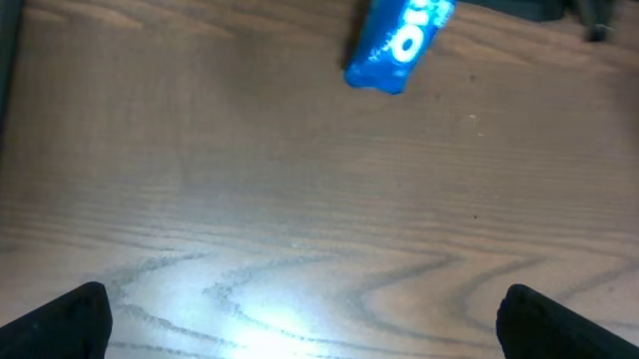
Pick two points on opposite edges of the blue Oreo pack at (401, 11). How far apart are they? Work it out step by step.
True size: about 6.1 cm
Opposite edges: (372, 0), (442, 26)
Size in the image = sqrt((442 - 372)^2 + (26 - 0)^2) = 75 px
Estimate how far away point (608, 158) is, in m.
0.39
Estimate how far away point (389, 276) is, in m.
0.36
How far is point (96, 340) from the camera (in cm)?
9.4
